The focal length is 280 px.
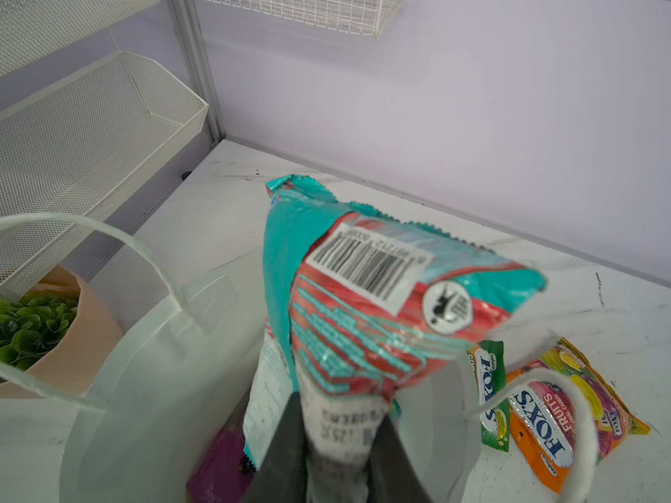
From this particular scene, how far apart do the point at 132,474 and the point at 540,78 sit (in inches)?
23.84

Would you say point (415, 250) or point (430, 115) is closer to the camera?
point (415, 250)

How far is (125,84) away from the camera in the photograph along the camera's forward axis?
0.43 m

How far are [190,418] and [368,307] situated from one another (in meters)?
0.26

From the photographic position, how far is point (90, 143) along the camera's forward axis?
0.41 meters

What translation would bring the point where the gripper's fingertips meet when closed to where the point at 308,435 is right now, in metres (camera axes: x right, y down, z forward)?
(-0.007, -0.001, -0.017)

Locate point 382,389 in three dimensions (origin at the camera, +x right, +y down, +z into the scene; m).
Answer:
(0.012, 0.034, 0.076)

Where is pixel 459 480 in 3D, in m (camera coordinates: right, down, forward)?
(0.068, 0.116, 0.157)

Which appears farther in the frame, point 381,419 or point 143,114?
point 143,114

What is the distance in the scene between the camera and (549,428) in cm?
38.5

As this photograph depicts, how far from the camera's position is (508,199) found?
0.56m

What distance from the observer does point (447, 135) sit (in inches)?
20.11

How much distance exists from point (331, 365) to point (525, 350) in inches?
19.88

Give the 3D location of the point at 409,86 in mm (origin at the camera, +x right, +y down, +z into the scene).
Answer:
(125, -260, 473)

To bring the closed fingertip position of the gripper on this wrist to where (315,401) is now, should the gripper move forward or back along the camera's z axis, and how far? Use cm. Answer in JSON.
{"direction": "back", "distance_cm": 2.0}

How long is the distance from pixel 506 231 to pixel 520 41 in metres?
0.34

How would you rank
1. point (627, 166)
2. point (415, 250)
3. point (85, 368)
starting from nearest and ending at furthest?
point (415, 250)
point (85, 368)
point (627, 166)

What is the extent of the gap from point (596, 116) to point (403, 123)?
0.28m

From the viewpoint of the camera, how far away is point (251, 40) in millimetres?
511

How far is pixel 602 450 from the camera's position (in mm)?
372

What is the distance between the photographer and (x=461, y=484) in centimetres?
15.6

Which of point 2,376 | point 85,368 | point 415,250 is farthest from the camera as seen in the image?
point 85,368

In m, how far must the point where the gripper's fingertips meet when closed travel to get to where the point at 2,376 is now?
0.12

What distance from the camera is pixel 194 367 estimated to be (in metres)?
0.23

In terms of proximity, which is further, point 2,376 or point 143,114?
point 143,114

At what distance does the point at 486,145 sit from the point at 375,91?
0.22 meters

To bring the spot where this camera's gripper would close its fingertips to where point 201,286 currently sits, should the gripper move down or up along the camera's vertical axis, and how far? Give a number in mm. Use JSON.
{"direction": "up", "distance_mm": 26}
